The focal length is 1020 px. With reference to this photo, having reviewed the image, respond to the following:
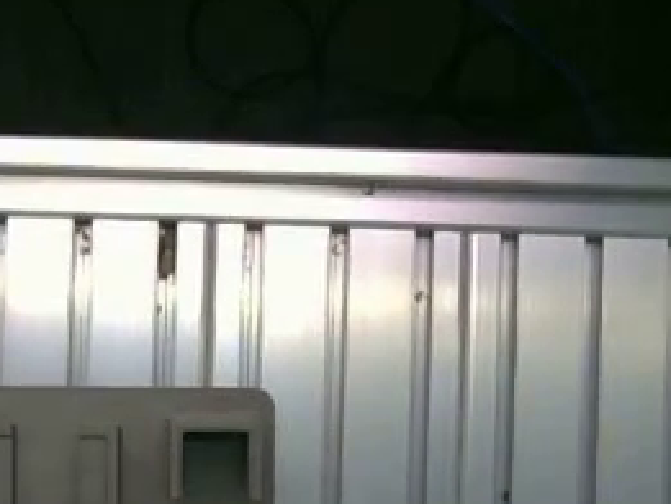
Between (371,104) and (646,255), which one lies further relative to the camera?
(371,104)

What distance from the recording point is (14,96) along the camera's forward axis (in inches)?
51.91

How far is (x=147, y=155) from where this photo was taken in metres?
0.48

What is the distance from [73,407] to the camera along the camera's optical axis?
1.468 ft

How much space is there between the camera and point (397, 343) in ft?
1.60

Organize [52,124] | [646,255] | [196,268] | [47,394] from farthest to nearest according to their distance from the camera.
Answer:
[52,124] > [646,255] > [196,268] > [47,394]

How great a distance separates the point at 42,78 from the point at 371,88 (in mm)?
428

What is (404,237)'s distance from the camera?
0.49 meters

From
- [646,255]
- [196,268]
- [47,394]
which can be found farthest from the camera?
[646,255]

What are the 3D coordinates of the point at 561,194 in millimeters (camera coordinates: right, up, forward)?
(105, 26, 510)

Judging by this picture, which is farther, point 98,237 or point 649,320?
point 649,320

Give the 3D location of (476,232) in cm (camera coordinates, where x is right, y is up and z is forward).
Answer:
(6.5, 0.8, 50.2)

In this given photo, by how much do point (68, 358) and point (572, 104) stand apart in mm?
1085

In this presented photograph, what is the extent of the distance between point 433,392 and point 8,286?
0.670 ft

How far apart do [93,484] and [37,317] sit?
8.3cm

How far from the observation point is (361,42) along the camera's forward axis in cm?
139.4

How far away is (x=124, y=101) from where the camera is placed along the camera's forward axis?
4.393 feet

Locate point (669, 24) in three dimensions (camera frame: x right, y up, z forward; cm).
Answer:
(43.1, 29.2, 146.7)

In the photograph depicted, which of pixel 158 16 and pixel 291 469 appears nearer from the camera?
pixel 291 469

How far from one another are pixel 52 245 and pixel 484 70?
1.03 metres

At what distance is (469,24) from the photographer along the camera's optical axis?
1.42 m

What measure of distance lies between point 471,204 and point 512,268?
0.04 metres

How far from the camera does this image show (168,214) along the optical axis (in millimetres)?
477
